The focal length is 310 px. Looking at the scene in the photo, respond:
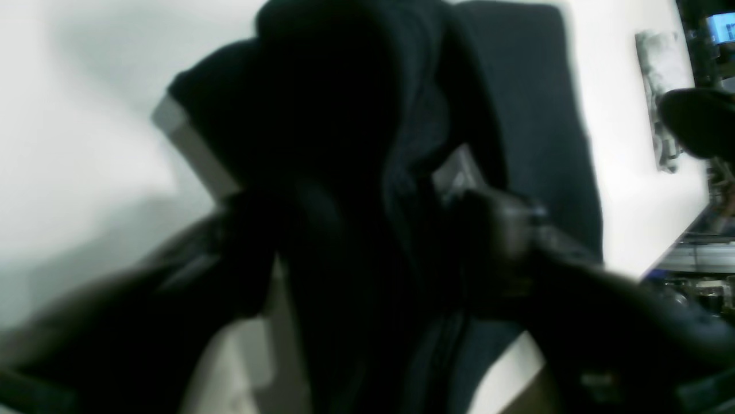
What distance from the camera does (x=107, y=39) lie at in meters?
0.08

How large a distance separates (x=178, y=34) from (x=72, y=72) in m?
0.03

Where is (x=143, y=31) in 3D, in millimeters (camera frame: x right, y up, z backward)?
(-65, 51, -87)

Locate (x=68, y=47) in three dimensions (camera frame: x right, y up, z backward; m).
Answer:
(-0.078, 0.042, -0.078)

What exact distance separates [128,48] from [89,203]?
1.72 inches

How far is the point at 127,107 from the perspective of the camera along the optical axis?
85 mm

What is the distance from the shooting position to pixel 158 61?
0.09 m

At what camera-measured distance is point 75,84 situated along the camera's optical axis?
79 mm

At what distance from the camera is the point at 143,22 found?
87 mm

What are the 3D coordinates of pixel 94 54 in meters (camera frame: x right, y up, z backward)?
(-0.074, 0.041, -0.081)

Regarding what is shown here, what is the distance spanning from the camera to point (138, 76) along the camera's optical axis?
8.6 centimetres

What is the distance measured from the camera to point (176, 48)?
91 mm

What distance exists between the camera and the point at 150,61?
3.47 inches

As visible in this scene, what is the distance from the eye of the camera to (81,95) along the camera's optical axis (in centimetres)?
8.0
